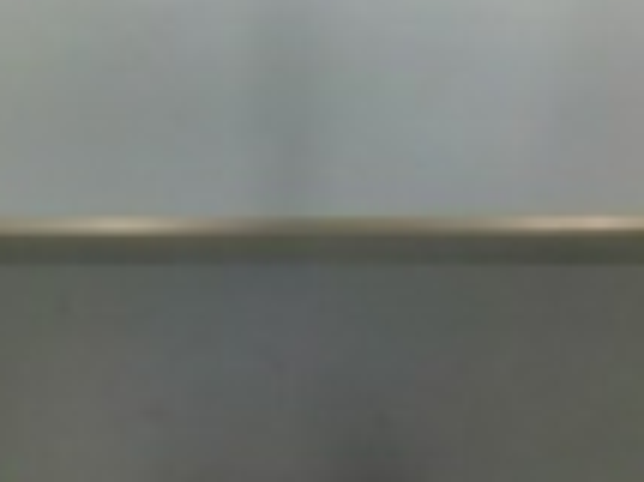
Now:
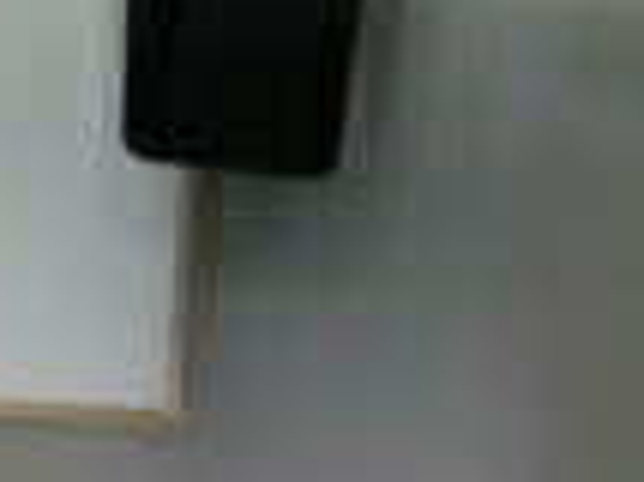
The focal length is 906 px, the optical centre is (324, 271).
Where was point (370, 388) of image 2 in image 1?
out of view
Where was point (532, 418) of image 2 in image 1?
out of view
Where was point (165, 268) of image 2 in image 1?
out of view
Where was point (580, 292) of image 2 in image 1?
out of view
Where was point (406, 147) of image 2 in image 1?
out of view
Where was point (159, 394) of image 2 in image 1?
out of view
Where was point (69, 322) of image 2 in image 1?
out of view
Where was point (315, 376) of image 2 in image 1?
out of view
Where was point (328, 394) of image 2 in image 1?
out of view
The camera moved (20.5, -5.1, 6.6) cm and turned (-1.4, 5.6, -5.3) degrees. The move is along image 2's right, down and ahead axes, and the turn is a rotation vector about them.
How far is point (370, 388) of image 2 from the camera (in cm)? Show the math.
Match in image 1: out of view, so can't triangulate
Estimated depth ≈ 27.9 cm
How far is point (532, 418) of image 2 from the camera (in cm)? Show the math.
Match in image 1: out of view, so can't triangulate
Estimated depth ≈ 28.5 cm
